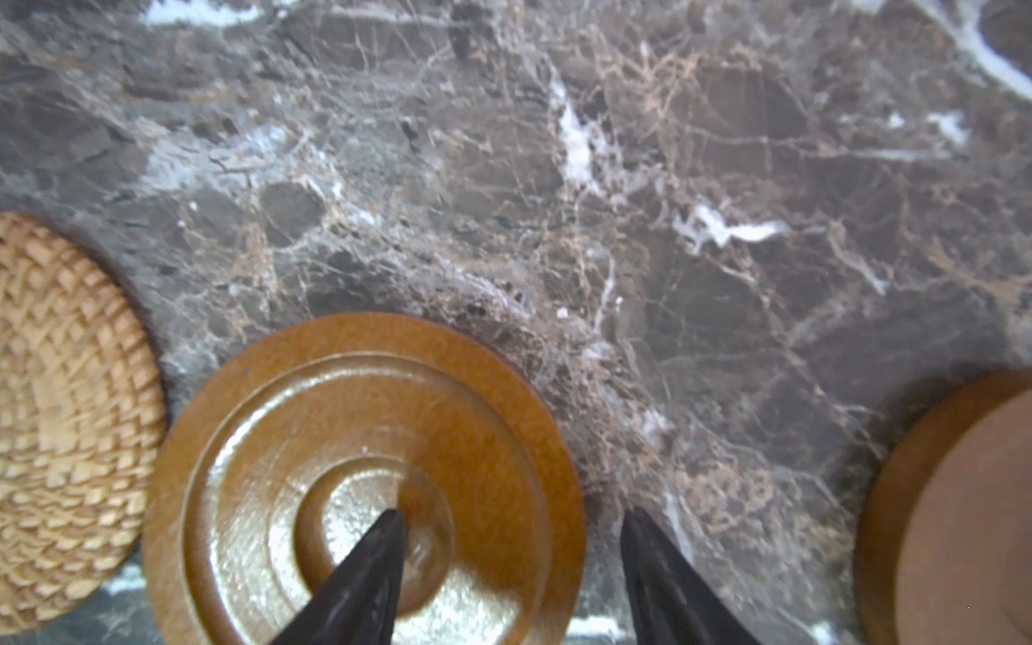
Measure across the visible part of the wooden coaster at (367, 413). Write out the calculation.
True size ≈ 10.3 cm
Opposite edges: (154, 479), (577, 479)
Apparent size = 577 - 154 = 423 px
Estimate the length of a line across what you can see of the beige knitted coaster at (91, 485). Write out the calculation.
True size ≈ 8.4 cm
Opposite edges: (83, 253), (83, 600)
Apparent size = 600 - 253 = 347 px
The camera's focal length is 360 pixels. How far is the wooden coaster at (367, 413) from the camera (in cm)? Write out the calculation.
Depth = focal length * true size / apparent size = 360 * 10.3 / 423 = 8.8 cm
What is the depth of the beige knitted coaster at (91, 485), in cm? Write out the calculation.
Depth = focal length * true size / apparent size = 360 * 8.4 / 347 = 8.7 cm
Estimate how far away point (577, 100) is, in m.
0.10
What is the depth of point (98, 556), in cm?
9.3
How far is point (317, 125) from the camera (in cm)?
9.6
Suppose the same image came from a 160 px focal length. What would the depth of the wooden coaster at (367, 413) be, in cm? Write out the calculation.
Depth = focal length * true size / apparent size = 160 * 10.3 / 423 = 3.9 cm
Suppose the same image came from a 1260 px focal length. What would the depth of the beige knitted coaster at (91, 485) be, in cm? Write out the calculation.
Depth = focal length * true size / apparent size = 1260 * 8.4 / 347 = 30.5 cm
